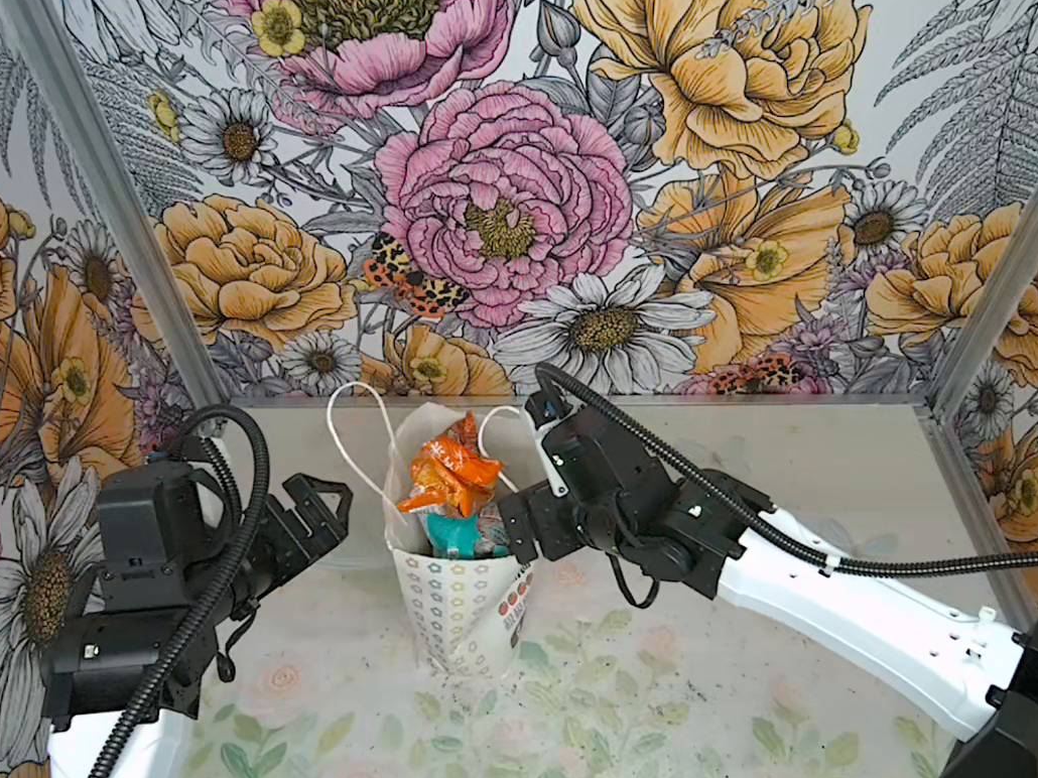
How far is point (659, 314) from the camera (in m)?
1.151
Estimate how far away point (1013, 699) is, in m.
0.441
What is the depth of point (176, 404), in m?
1.176
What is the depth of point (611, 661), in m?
0.955
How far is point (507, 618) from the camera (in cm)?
90.9
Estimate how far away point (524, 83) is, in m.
0.904
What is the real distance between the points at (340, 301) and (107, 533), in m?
0.708
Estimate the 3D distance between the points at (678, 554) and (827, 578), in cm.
9.8
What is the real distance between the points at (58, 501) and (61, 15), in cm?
53.6
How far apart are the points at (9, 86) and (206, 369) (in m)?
0.470
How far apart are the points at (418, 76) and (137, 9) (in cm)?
30.5
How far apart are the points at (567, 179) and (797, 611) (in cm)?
68.4
